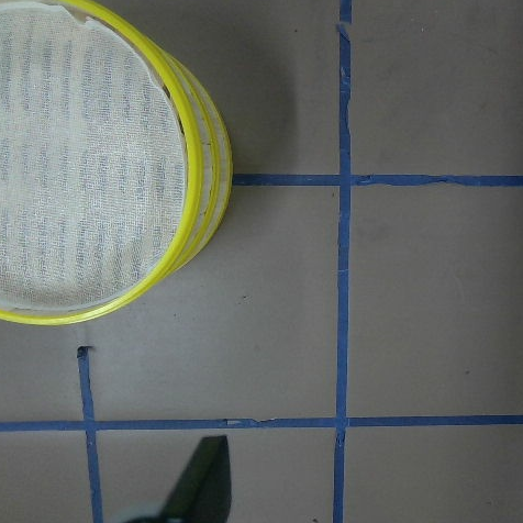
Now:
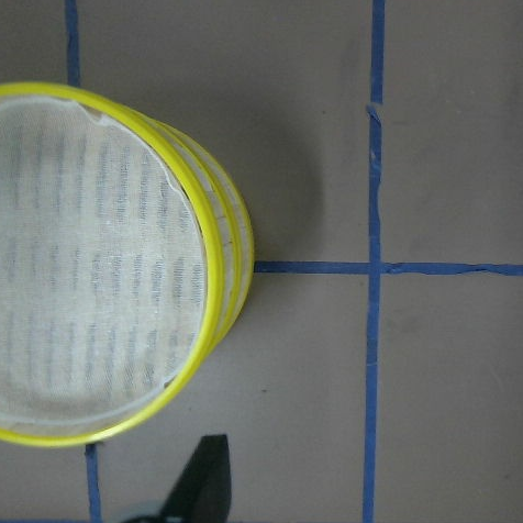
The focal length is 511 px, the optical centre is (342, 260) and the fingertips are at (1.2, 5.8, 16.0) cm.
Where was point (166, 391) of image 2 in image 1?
[148, 278]
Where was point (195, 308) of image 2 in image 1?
[176, 202]
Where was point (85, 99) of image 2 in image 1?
[70, 0]
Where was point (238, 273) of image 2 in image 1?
[217, 176]
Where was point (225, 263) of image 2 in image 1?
[204, 160]
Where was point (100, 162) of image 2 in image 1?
[85, 65]
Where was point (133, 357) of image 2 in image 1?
[121, 249]
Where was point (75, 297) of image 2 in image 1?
[65, 192]
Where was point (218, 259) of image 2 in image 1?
[197, 155]
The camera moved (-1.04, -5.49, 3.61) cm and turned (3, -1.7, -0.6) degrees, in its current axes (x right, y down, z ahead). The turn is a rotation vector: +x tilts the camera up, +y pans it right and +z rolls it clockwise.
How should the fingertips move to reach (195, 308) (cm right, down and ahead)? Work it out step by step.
In image 1: (176, 202)
Lens distortion: small
Without the rotation = (176, 202) rotated by (-3, 1.7, 0.6) degrees = (194, 228)
Disparity in y = 228 − 308 = -80 px
Pixels from centre = 228 − 260 = -32 px
Depth = (focal length × move down − pixels from centre × move ahead) ÷ disparity = (511 × (-5.49) − (-32) × 3.61) ÷ (-80) = (-2805.39 − (-115.52)) ÷ (-80) = -2689.87 ÷ (-80) = 33.6 cm
Right of the camera = (x − centre x) × depth ÷ focal length = (195 − 342) × 33.6 ÷ 511 = -9.7 cm
Down from the camera = (y − centre y) × depth ÷ focal length = (308 − 260) × 33.6 ÷ 511 = 3.2 cm
From the fingertips = (right, down, depth) − fingertips = (-9.7, 3.2, 33.6) − (1.2, 5.8, 16.0) = (-10.9, -2.6, 17.6) cm
Would the fingertips close on that exact spot? no
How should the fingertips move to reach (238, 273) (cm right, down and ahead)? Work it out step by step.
In image 1: (217, 176)
Lens distortion: small
Without the rotation = (217, 176) rotated by (-3, 1.7, 0.6) degrees = (235, 203)
Disparity in y = 203 − 273 = -70 px
Pixels from centre = 203 − 260 = -57 px
Depth = (focal length × move down − pixels from centre × move ahead) ÷ disparity = (511 × (-5.49) − (-57) × 3.61) ÷ (-70) = (-2805.39 − (-205.77)) ÷ (-70) = -2599.62 ÷ (-70) = 37.1 cm
Right of the camera = (x − centre x) × depth ÷ focal length = (238 − 342) × 37.1 ÷ 511 = -7.6 cm
Down from the camera = (y − centre y) × depth ÷ focal length = (273 − 260) × 37.1 ÷ 511 = 0.9 cm
From the fingertips = (right, down, depth) − fingertips = (-7.6, 0.9, 37.1) − (1.2, 5.8, 16.0) = (-8.8, -4.9, 21.1) cm
Would the fingertips close on that exact spot? no
